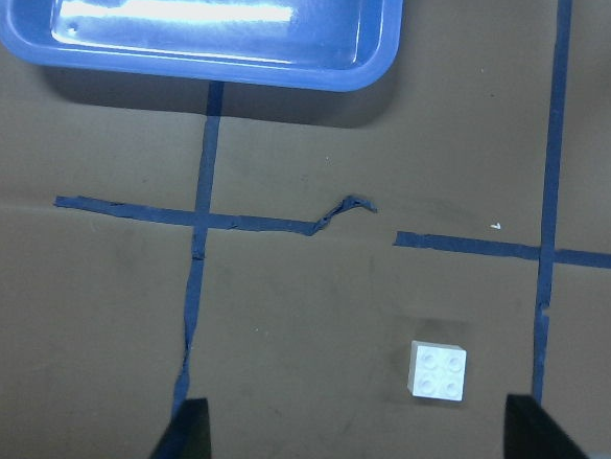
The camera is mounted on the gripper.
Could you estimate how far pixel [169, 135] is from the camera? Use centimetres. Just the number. 34.0
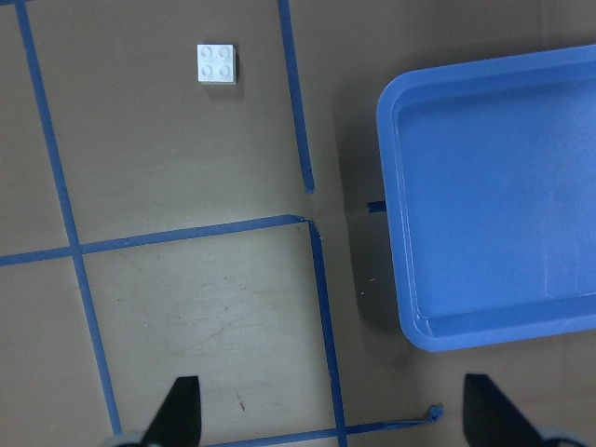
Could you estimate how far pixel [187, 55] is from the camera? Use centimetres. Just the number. 40.8
